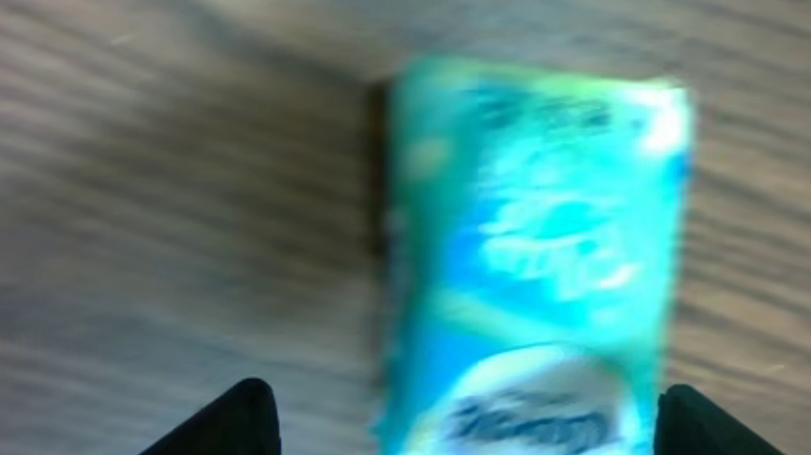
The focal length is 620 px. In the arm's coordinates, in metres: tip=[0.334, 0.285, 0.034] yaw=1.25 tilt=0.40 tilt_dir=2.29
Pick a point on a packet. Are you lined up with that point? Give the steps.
Packet: pixel (540, 153)
Going straight down, the gripper lands at: (461, 392)
Offset right in the image ≈ 0.013 m
Offset up in the image ≈ 0.040 m
Image right, in the arm's axes = (cos(yaw), sin(yaw)) = (cos(1.25), sin(1.25)) = (0.315, 0.949)
Image up, in the arm's axes = (-sin(yaw), cos(yaw)) = (-0.949, 0.315)
Move = offset right × image right + offset up × image up = 0.013 × (0.315, 0.949) + 0.040 × (-0.949, 0.315) = (-0.034, 0.025) m
New position = tip + move = (0.334, 0.285) + (-0.034, 0.025) = (0.300, 0.310) m
Length of the move = √((-0.034)² + 0.025²) = 0.042 m
Lined up (within 0.02 m)? 0.042 ≥ 0.02, so no
